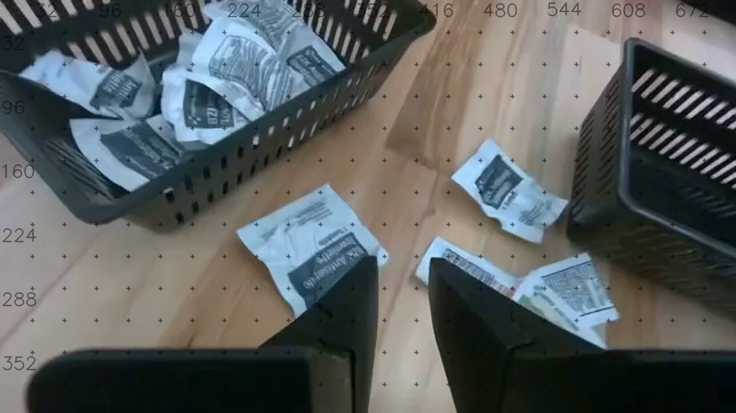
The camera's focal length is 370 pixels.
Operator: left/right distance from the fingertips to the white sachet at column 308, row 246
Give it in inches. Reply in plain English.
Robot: 1.5 in left to line up with the white sachet at column 308, row 246.
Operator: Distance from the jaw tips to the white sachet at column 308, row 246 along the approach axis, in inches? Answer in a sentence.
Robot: It's 1.7 in.
